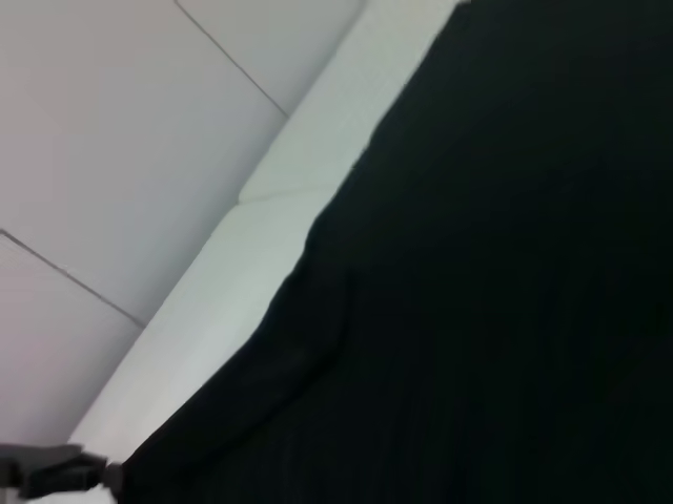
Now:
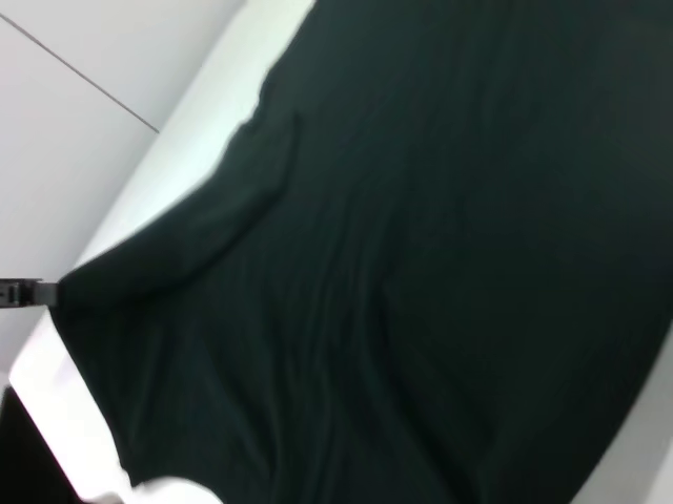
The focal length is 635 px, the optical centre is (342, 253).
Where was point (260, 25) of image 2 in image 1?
[253, 231]
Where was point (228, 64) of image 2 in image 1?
[218, 267]
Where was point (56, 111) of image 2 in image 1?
[33, 306]
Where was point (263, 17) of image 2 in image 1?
[256, 222]
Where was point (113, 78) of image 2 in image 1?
[97, 268]
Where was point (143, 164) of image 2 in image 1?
[122, 364]
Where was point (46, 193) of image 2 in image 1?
[15, 393]
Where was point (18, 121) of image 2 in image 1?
out of view
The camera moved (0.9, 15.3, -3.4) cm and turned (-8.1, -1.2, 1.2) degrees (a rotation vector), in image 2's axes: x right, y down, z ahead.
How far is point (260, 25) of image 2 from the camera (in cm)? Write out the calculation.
Match in image 1: (253, 231)
Lens distortion: small
Corrected for the turn = (253, 231) rotated by (8.1, 1.2, -1.2) degrees = (264, 142)
Disparity in y = 142 − 25 = 117 px
Pixels from centre = 142 − 253 = -111 px
Depth = (focal length × move down − pixels from centre × move ahead) ÷ disparity = (635 × 15.3 − (-111) × (-3.4)) ÷ 117 = (9715.5 − 377.4) ÷ 117 = 9338.1 ÷ 117 = 79.8 cm
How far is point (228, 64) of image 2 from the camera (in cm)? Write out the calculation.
Match in image 1: (218, 267)
Lens distortion: small
Corrected for the turn = (218, 267) rotated by (8.1, 1.2, -1.2) degrees = (230, 179)
Disparity in y = 179 − 64 = 115 px
Pixels from centre = 179 − 253 = -74 px
Depth = (focal length × move down − pixels from centre × move ahead) ÷ disparity = (635 × 15.3 − (-74) × (-3.4)) ÷ 115 = (9715.5 − 251.6) ÷ 115 = 9463.9 ÷ 115 = 82.3 cm
